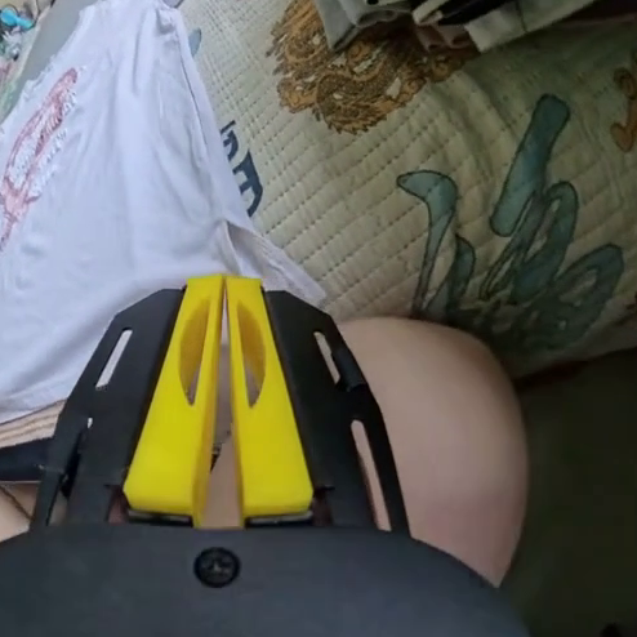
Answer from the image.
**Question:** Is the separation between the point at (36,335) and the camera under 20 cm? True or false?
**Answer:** false

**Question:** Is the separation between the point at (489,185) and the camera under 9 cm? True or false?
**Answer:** false

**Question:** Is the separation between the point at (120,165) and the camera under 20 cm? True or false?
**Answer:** false

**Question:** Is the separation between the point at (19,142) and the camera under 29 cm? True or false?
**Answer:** false

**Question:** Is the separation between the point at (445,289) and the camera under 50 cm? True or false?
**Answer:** true

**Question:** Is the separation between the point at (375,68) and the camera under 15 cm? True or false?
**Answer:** false

